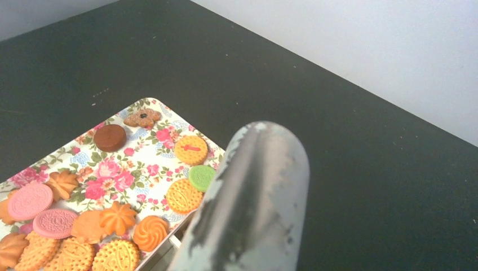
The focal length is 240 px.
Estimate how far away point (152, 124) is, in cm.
39.5
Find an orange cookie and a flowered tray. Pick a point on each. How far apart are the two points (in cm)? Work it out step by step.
Orange cookie: at (191, 146), depth ≈ 36.9 cm
Flowered tray: at (130, 175), depth ≈ 34.5 cm
Gap in the image plane ≈ 9.2 cm
Depth gap = 36.9 − 34.5 = 2.4 cm
Distance = √(gap in the image plane² + depth gap²) = √(9.2² + 2.4²) = 9.5 cm
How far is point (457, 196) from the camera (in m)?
0.39
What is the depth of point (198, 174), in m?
0.34
